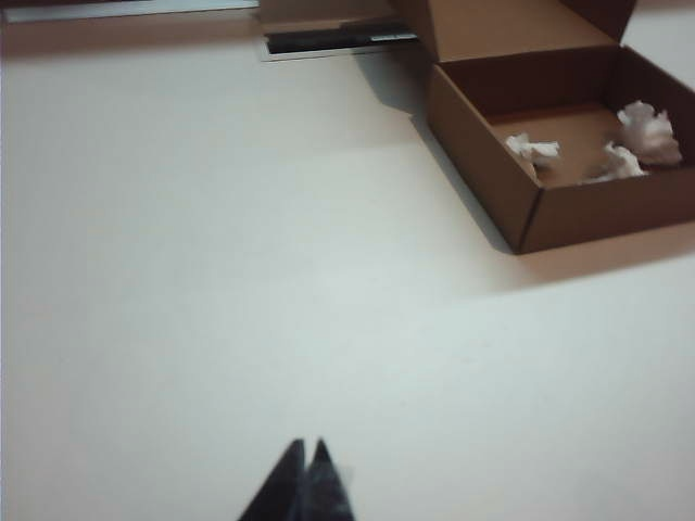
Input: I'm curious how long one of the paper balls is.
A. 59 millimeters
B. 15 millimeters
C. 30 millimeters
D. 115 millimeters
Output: A
